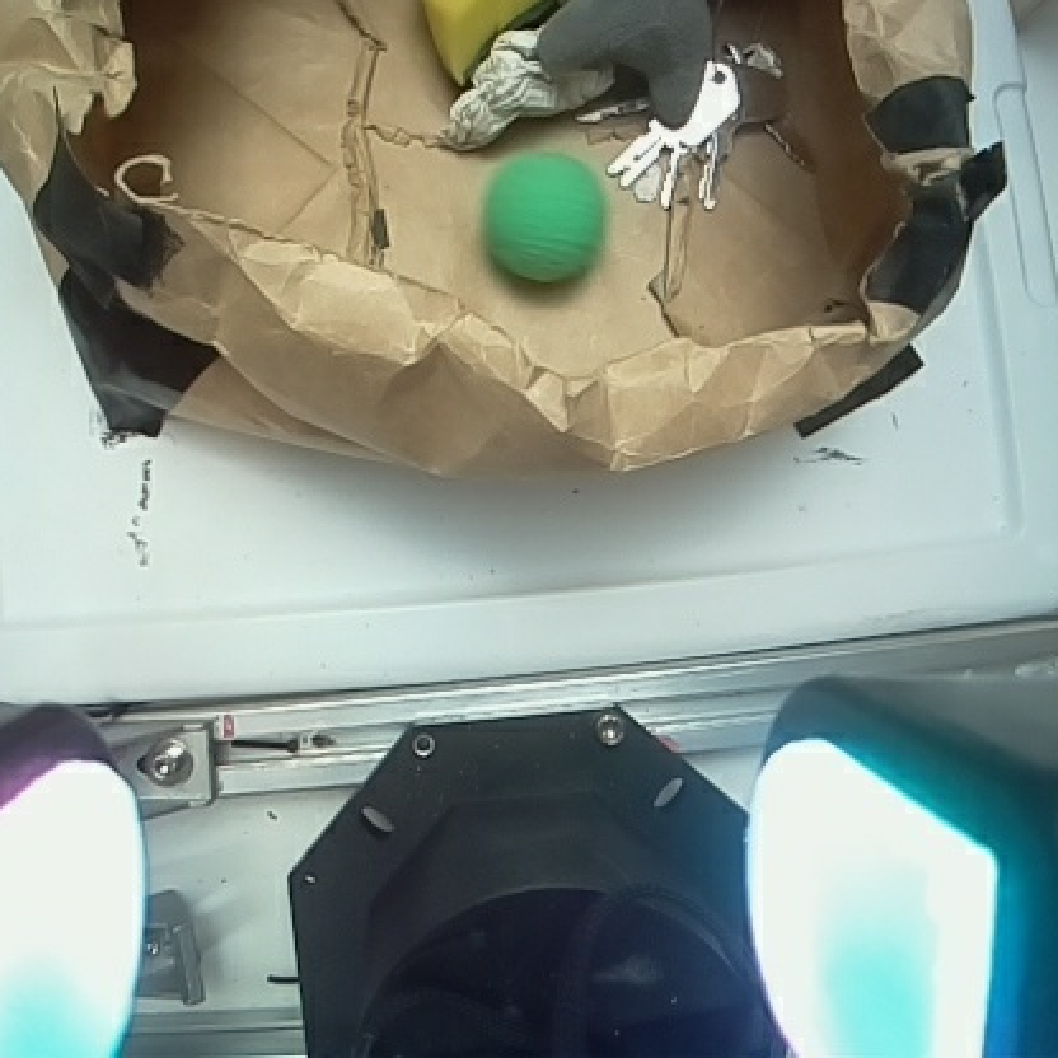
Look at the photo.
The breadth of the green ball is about 4.0 centimeters.
